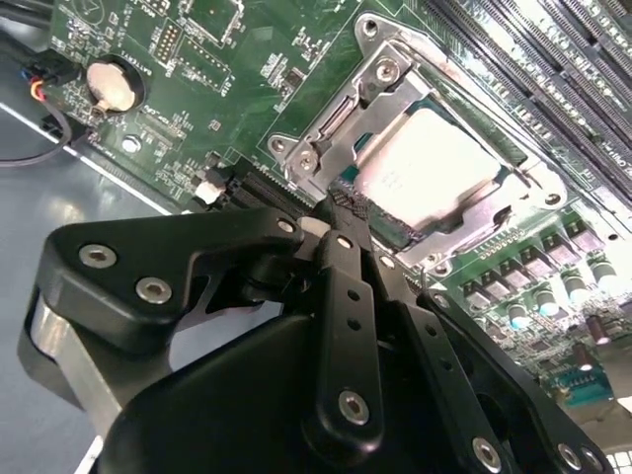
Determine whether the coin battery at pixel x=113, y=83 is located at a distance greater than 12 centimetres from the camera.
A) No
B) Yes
B

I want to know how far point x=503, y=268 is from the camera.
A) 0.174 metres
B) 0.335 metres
A

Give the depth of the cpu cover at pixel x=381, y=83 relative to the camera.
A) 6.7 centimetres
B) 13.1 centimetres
B

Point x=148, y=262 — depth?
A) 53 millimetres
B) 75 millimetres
B

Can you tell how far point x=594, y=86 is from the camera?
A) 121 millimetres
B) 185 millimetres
A

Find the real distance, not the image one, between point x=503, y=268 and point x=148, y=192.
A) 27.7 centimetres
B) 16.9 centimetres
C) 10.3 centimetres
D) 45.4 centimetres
B

